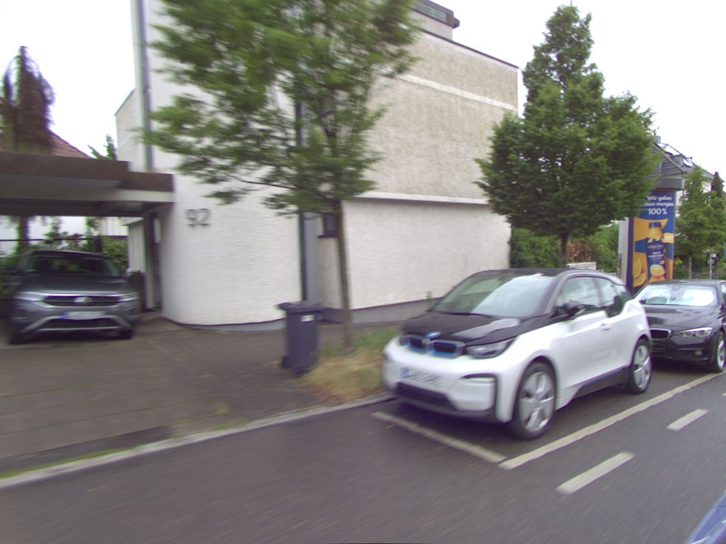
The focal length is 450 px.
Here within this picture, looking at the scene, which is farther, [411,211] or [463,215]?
[463,215]

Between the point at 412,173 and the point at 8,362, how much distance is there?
28.3 feet

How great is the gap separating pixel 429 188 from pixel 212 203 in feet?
18.1

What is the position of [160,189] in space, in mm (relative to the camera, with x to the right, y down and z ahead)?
(-4003, -1587, 9077)

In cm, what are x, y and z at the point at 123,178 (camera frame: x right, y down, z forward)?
(-410, -154, 785)

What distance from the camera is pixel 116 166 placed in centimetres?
774

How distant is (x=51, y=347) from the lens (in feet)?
23.0

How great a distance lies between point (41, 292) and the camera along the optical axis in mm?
7092

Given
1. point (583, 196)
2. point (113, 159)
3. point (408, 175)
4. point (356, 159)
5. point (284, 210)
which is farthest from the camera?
point (408, 175)

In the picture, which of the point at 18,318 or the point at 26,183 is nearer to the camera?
the point at 18,318

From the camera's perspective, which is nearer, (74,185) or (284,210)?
(284,210)

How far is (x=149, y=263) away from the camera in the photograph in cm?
1170

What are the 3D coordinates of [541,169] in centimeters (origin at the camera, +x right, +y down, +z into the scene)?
(387, -214, 961)

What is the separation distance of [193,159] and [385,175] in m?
5.97

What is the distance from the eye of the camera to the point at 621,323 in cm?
527

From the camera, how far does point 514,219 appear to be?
9897 millimetres

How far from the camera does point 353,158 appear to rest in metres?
5.00

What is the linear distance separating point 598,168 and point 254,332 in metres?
7.27

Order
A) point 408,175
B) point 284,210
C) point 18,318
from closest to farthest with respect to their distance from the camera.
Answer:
point 284,210, point 18,318, point 408,175

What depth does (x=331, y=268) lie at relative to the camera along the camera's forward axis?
1100 centimetres

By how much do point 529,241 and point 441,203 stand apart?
3939 mm

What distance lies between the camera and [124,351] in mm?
6992

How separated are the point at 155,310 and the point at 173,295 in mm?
1613
